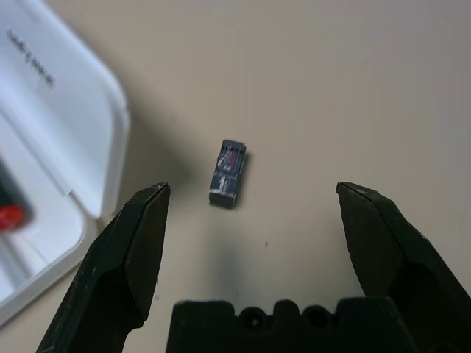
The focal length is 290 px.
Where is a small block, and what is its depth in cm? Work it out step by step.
Position in the image: (227, 173)
Edges: (219, 206), (235, 141)
Size in pixels = sqrt((235 - 219)^2 + (206 - 141)^2) = 67 px
Actual size ≈ 4.3 cm
Depth = focal length * actual size / size in pixels = 290 * 4.3 / 67 = 18.6 cm
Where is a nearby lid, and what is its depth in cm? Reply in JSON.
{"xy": [63, 89], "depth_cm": 14.8}
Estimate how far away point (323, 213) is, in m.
0.185
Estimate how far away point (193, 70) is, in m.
0.231
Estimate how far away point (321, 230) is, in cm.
18.0
